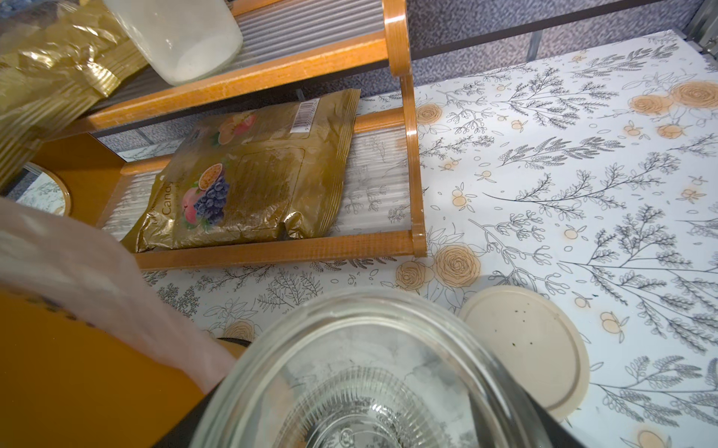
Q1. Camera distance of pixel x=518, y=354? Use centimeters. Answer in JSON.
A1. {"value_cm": 16.8}

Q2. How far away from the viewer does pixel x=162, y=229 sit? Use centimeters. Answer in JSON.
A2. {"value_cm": 29.8}

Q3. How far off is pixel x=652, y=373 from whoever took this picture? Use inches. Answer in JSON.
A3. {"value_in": 6.3}

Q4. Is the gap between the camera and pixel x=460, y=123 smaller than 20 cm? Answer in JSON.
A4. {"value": false}

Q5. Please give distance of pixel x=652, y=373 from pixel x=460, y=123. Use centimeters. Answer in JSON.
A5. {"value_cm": 26.3}

